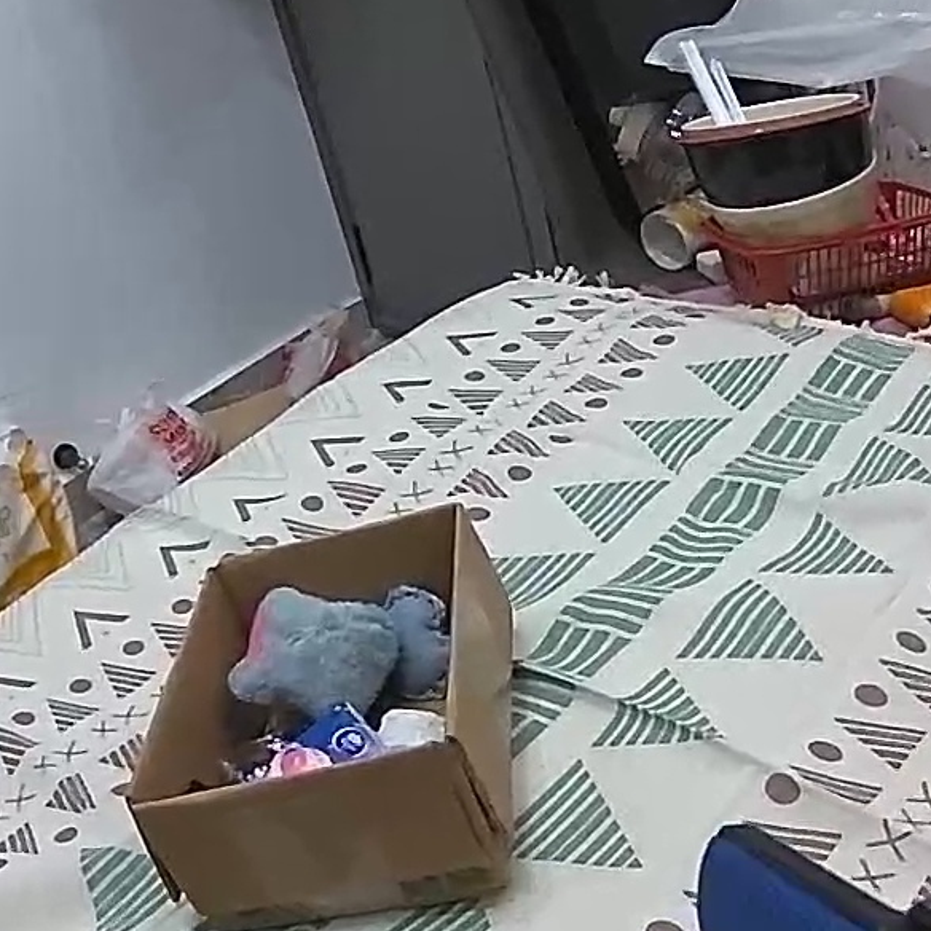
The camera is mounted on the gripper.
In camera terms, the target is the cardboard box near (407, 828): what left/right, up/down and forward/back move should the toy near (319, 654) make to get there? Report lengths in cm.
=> right by 4 cm, down by 6 cm, back by 10 cm
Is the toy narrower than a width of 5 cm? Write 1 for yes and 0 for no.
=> 0
